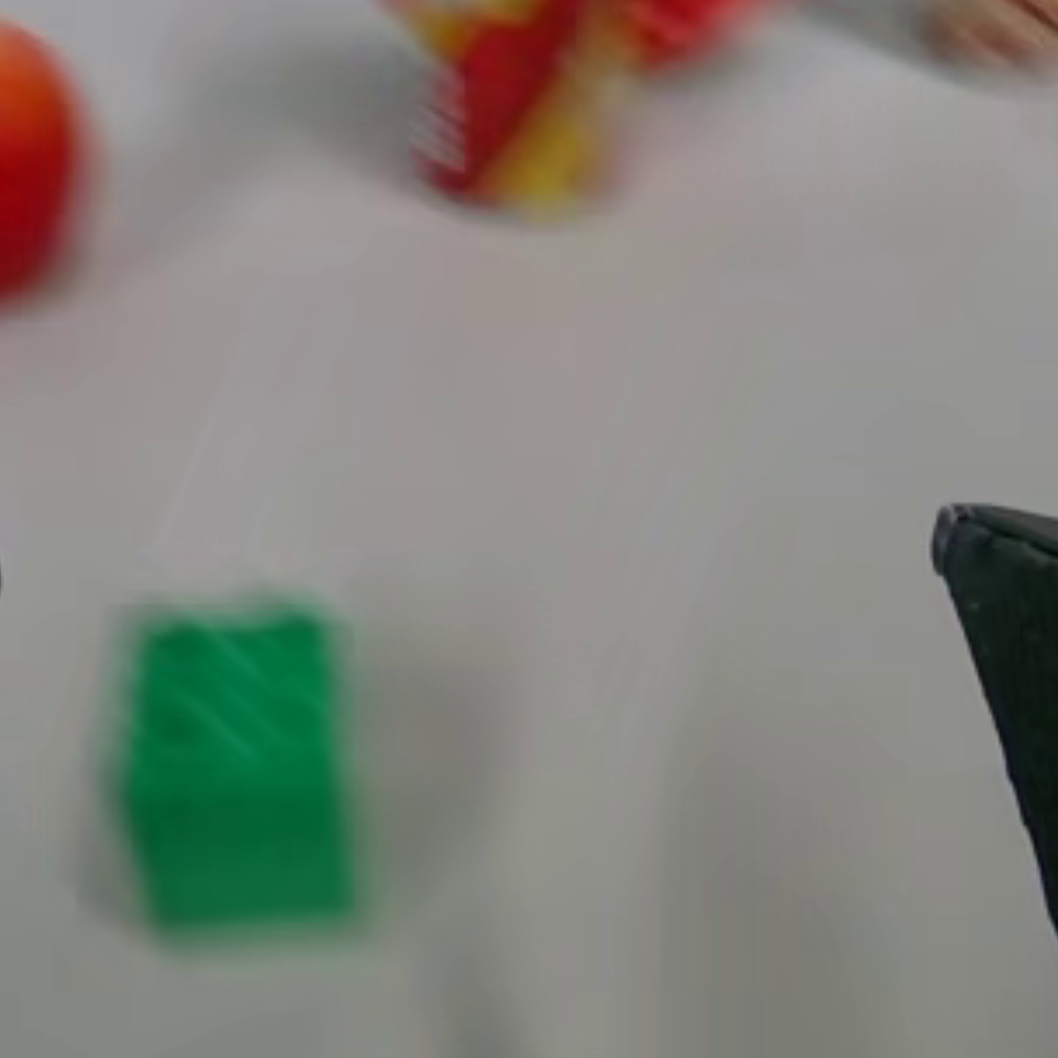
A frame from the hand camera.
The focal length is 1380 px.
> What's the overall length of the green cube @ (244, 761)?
5 cm
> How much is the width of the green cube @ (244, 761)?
3 cm
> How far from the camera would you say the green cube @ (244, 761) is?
18 cm
